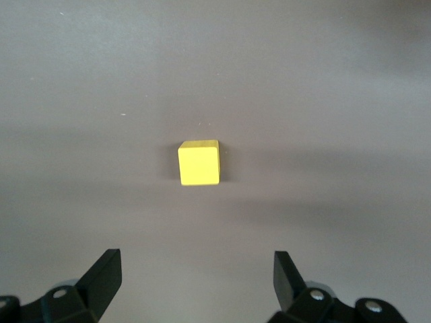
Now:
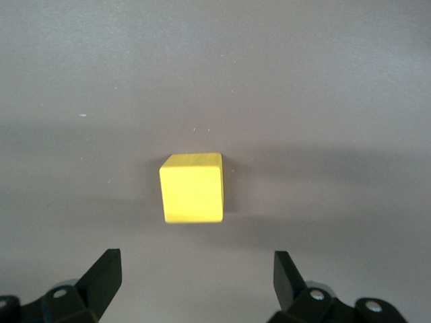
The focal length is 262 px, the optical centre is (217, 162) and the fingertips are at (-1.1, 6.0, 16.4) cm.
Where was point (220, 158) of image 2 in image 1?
[217, 143]
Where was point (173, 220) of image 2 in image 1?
[186, 183]
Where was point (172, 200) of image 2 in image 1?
[186, 169]
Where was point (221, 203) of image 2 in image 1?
[218, 172]
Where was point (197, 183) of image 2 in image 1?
[202, 158]
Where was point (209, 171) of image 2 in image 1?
[210, 150]
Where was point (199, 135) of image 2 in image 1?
[202, 128]
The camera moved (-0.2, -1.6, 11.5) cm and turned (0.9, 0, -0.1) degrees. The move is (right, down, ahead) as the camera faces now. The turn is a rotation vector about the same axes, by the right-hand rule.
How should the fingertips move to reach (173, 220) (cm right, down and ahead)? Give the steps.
Same point in image 1: (186, 183)
Lens distortion: small
Without the rotation = (186, 183) rotated by (-0.9, 0, 0.1) degrees = (186, 187)
Parallax in y = 187 - 220 = -33 px
Pixels from centre = 187 - 162 = 25 px
Depth = (focal length * move down - pixels from centre * move ahead) / parallax = (262 * (-1.6) - 25 * 11.5) / (-33) = (-419.2 - 287.5) / (-33) = -706.7 / (-33) = 21.4 cm
Right of the camera = (x - centre x) * depth / focal length = (173 - 217) * 21.4 / 262 = -3.6 cm
Down from the camera = (y - centre y) * depth / focal length = (220 - 162) * 21.4 / 262 = 4.7 cm
Offset = (right, down, depth) - fingertips = (-3.6, 4.7, 21.4) - (-1.1, 6.0, 16.4) = (-2.5, -1.3, 5.0) cm
If I closed now, would that point be between the fingertips? no
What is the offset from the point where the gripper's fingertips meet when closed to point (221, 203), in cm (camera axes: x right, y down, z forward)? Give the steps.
Same point in image 1: (218, 172)
Lens distortion: small
Without the rotation = (218, 172) rotated by (-0.9, 0, 0.1) degrees = (218, 176)
Parallax in y = 176 - 203 = -27 px
Pixels from centre = 176 - 162 = 14 px
Depth = (focal length * move down - pixels from centre * move ahead) / parallax = (262 * (-1.6) - 14 * 11.5) / (-27) = (-419.2 - 161) / (-27) = -580.2 / (-27) = 21.5 cm
Right of the camera = (x - centre x) * depth / focal length = (221 - 217) * 21.5 / 262 = 0.3 cm
Down from the camera = (y - centre y) * depth / focal length = (203 - 162) * 21.5 / 262 = 3.4 cm
Offset = (right, down, depth) - fingertips = (0.3, 3.4, 21.5) - (-1.1, 6.0, 16.4) = (1.4, -2.6, 5.1) cm
If I closed now, would that point be between the fingertips? no
